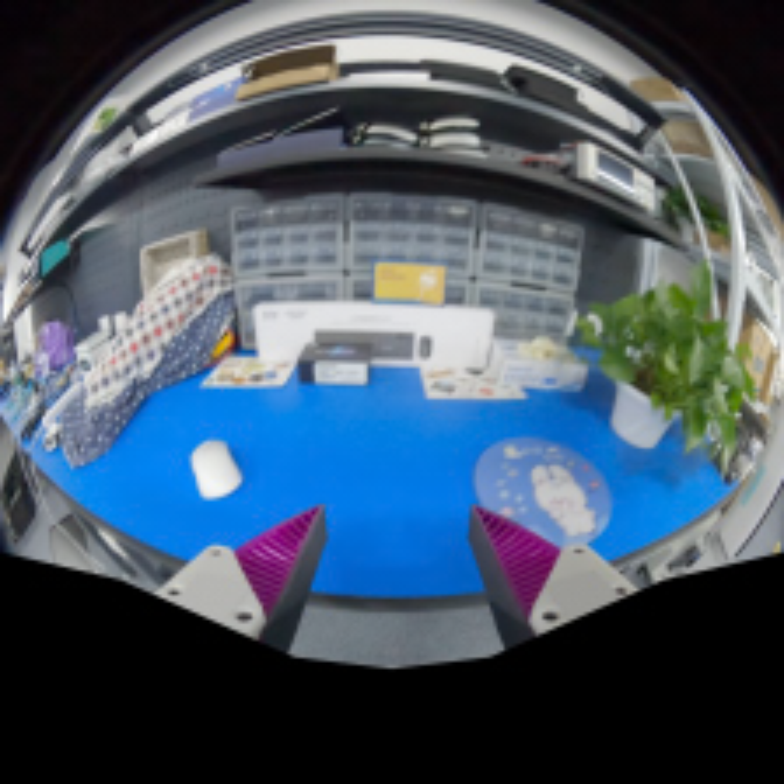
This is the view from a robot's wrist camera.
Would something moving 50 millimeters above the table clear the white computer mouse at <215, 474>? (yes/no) Yes.
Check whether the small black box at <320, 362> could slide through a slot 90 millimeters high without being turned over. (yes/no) Yes.
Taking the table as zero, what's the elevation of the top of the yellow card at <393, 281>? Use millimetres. 219 millimeters.
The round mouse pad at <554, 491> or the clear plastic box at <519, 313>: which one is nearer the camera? The round mouse pad.
